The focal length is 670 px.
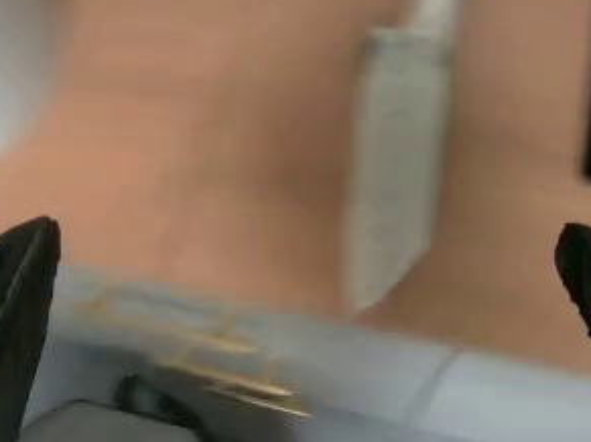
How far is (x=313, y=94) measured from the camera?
1.210 feet

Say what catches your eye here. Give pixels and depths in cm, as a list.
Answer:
- knife (401, 157): 34.7 cm

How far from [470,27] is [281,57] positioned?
10.5 centimetres

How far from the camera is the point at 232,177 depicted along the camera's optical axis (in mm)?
357

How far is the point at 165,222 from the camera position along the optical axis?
1.155 feet

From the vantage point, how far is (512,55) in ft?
1.190

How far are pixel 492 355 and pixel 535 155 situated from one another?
10.5cm

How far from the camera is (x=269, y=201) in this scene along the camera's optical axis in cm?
34.9

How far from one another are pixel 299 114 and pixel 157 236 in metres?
0.102

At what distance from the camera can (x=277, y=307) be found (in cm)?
32.8

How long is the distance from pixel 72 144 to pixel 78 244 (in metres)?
0.062

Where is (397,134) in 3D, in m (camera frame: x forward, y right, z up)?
(0.351, 0.052, 0.045)

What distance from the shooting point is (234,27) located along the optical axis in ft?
1.286

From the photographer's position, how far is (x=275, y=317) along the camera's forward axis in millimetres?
331

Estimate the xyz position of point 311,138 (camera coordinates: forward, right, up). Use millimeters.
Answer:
(359, 8, 44)
